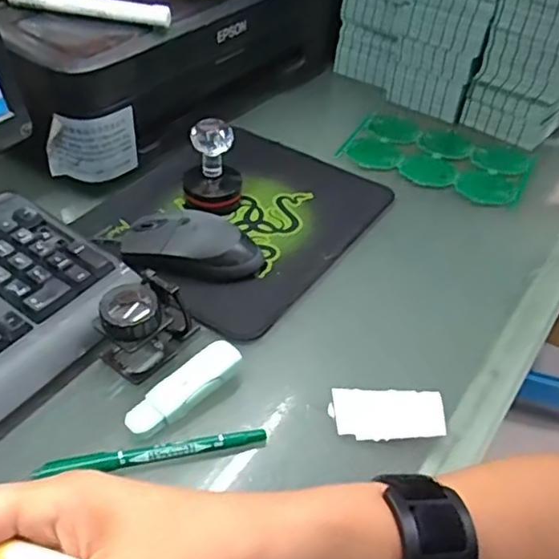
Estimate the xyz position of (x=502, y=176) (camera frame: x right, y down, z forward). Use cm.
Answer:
(22.6, -10.3, 62.9)

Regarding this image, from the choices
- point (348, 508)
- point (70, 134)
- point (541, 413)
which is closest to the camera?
point (348, 508)

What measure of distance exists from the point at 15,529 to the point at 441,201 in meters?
0.493

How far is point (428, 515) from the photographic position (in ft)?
0.769

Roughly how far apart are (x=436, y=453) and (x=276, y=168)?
341 millimetres

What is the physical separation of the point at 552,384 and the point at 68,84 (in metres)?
1.067

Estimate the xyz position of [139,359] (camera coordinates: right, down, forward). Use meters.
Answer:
(-0.100, 0.057, 0.424)

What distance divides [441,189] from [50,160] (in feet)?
1.217

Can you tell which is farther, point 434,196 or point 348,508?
point 434,196

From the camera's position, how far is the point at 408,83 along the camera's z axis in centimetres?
72.1

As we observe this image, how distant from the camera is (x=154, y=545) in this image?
0.630ft

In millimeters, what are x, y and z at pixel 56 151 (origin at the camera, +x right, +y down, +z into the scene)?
(-198, -113, 541)

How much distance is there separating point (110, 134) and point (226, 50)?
16.3 centimetres

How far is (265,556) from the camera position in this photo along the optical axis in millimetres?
203

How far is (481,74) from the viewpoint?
0.675 metres

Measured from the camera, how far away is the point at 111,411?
1.288 feet

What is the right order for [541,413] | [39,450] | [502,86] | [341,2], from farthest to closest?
[541,413] > [341,2] > [502,86] > [39,450]

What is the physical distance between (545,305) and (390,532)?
12.63 inches

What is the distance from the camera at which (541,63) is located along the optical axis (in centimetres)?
62.9

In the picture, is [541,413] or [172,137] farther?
[541,413]

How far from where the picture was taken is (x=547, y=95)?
0.640m

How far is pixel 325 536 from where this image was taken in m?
0.213

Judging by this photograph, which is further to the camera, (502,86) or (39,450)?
(502,86)
